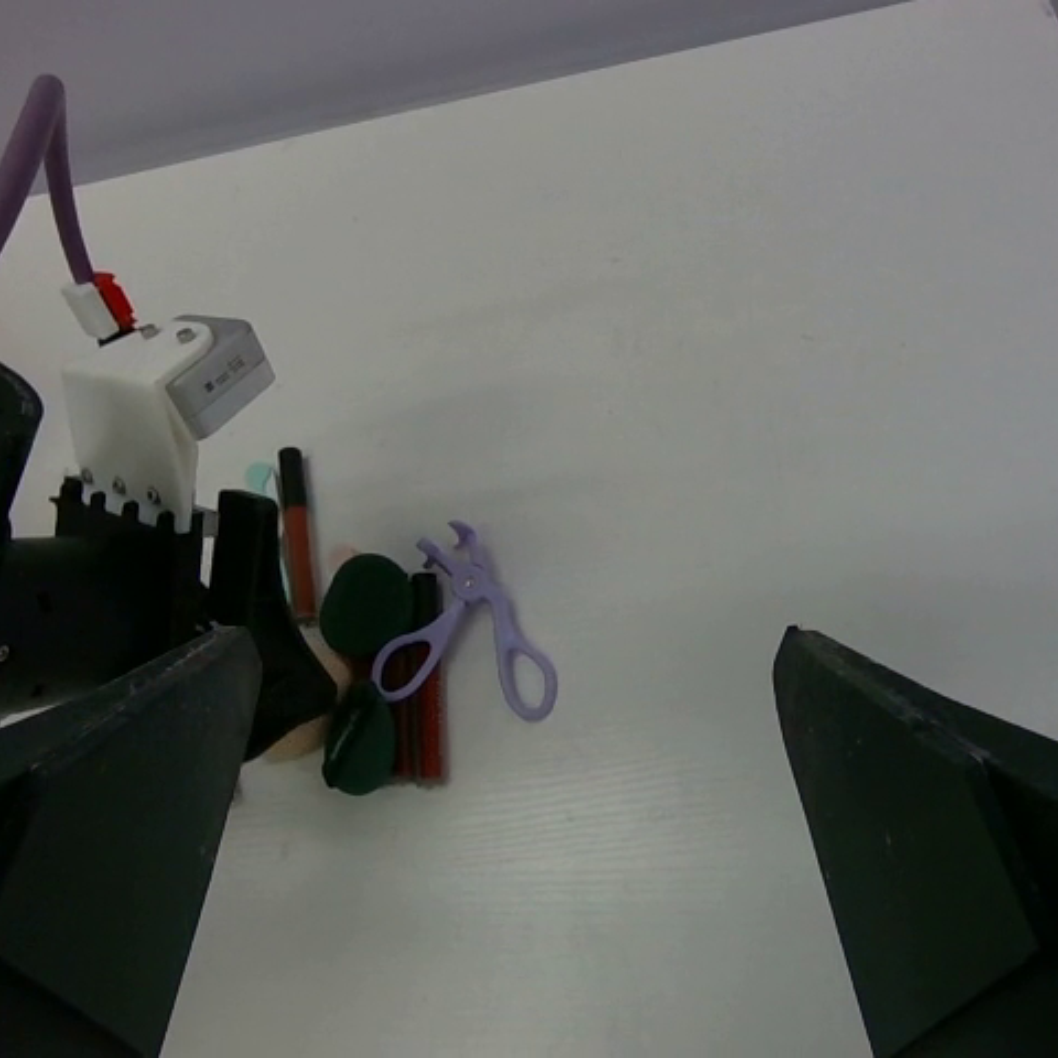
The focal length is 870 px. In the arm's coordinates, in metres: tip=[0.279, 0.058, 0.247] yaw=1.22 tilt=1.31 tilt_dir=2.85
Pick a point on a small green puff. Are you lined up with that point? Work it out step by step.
Small green puff: pixel (369, 605)
Going straight down, the gripper lands at: (646, 821)
Offset right in the picture ≈ -0.125 m
Offset up in the picture ≈ 0.100 m
Picture right, in the arm's axes = (cos(yaw), sin(yaw)) = (cos(1.22), sin(1.22)) = (0.344, 0.939)
Picture up, in the arm's axes = (-sin(yaw), cos(yaw)) = (-0.939, 0.344)
Move = offset right * picture right + offset up * picture up = -0.125 * (0.344, 0.939) + 0.100 * (-0.939, 0.344) = (-0.137, -0.083) m
Target = tip + move = (0.279, 0.058) + (-0.137, -0.083) = (0.142, -0.025) m
Length of the move = sqrt((-0.137)^2 + (-0.083)^2) = 0.160 m
Lined up (within 0.02 m)? 0.160 >= 0.02, so no
